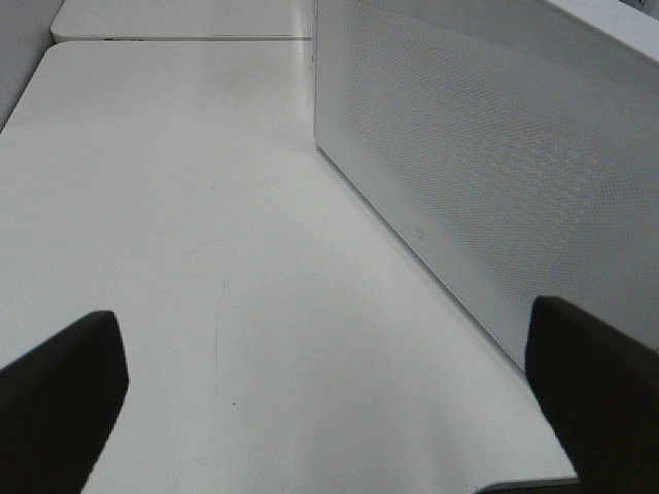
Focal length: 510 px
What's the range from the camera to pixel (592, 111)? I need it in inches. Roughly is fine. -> 10
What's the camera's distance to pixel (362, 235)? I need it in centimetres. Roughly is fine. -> 48
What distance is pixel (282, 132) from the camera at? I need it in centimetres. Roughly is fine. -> 58
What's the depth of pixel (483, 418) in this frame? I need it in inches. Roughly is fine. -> 14
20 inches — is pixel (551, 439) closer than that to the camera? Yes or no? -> yes
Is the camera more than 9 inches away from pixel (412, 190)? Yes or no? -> yes
